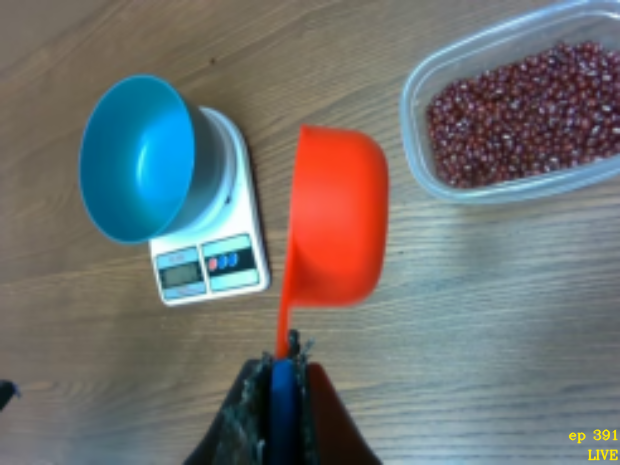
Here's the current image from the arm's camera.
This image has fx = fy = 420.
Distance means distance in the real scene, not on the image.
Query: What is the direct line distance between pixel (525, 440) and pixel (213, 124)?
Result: 15.9 in
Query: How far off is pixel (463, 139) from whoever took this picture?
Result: 12.8 in
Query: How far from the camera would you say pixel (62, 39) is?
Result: 25.2 in
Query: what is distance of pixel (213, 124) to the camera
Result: 17.2 in
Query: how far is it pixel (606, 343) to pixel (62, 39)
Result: 31.1 in
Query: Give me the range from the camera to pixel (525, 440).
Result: 13.4 in
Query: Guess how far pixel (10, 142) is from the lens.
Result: 27.5 in
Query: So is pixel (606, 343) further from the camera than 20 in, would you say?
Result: no
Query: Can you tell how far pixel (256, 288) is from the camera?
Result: 17.5 in
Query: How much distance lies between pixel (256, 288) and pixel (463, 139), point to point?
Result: 9.8 in
